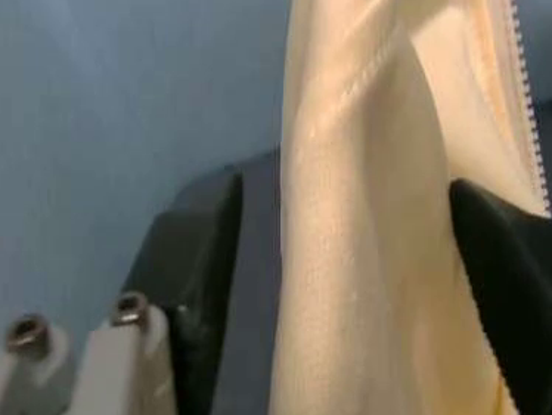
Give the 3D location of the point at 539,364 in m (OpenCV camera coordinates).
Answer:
(0.055, 0.025, 0.096)

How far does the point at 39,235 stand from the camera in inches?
20.72

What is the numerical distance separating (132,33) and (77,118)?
0.102 m

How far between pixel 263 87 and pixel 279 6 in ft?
0.316

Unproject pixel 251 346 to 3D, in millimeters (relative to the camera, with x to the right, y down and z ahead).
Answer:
(-26, 115, 527)

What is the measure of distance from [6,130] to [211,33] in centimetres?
23.9

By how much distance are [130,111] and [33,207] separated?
0.170 metres

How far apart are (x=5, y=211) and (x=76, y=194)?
0.313ft

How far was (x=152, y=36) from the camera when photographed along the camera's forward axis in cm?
59.3

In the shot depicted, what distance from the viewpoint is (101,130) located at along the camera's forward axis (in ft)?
2.055

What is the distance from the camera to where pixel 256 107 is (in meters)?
0.659

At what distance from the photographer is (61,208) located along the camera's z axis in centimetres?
55.7

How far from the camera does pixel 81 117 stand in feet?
1.961

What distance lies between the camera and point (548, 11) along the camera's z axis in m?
0.534

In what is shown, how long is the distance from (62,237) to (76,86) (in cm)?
14.0

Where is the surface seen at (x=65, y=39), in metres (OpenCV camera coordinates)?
(-0.248, -0.149, 0.578)

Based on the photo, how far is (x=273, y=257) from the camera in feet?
1.891

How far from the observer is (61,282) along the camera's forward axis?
1.795 feet
